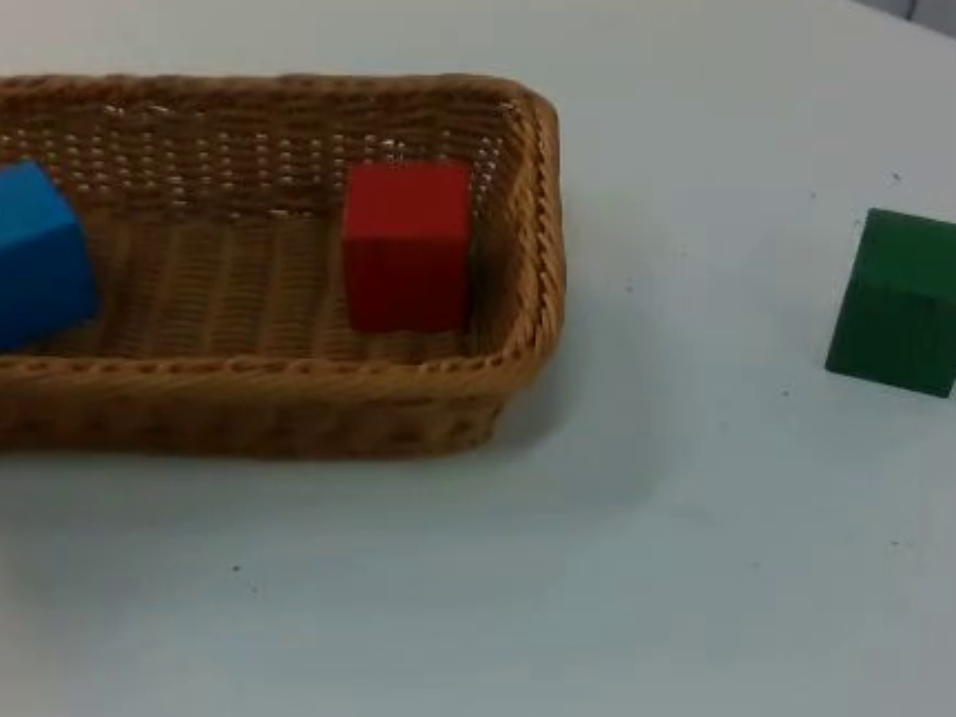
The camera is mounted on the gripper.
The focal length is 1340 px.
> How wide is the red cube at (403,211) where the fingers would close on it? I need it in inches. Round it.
2 in
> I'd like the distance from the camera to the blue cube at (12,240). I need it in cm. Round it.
54 cm
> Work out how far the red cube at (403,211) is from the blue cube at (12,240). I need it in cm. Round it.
16 cm
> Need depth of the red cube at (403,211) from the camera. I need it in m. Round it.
0.54 m
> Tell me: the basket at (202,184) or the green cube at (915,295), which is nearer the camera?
the green cube
